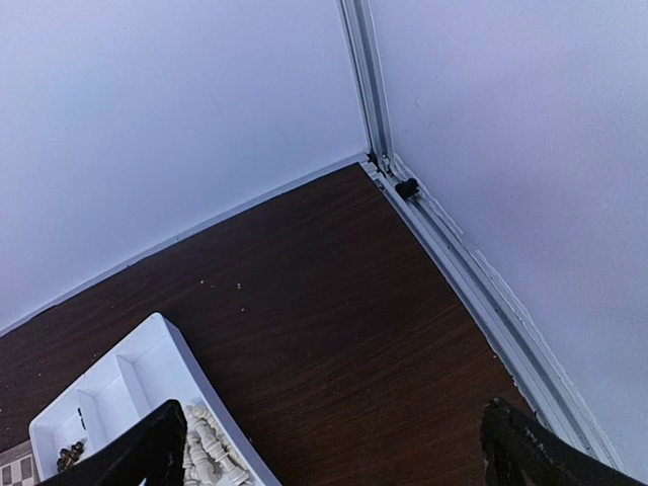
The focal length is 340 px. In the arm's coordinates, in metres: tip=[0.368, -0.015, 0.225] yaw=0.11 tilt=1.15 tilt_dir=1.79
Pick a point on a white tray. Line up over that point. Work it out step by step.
White tray: at (152, 369)
Where the gripper would land: (393, 466)
Gap right in the image ≈ -0.270 m
Gap up in the image ≈ 0.101 m
Image right, in the arm's axes = (cos(yaw), sin(yaw)) = (cos(0.11), sin(0.11)) = (0.994, 0.110)
Image up, in the arm's axes = (-sin(yaw), cos(yaw)) = (-0.110, 0.994)
Move = gap right × image right + gap up × image up = -0.270 × (0.994, 0.110) + 0.101 × (-0.110, 0.994) = (-0.279, 0.071) m
Goal = tip + move = (0.368, -0.015) + (-0.279, 0.071) = (0.089, 0.056) m
Distance to move = √((-0.279)² + 0.071²) = 0.288 m
Already lined up (within 0.02 m)? 0.288 ≥ 0.02, so no
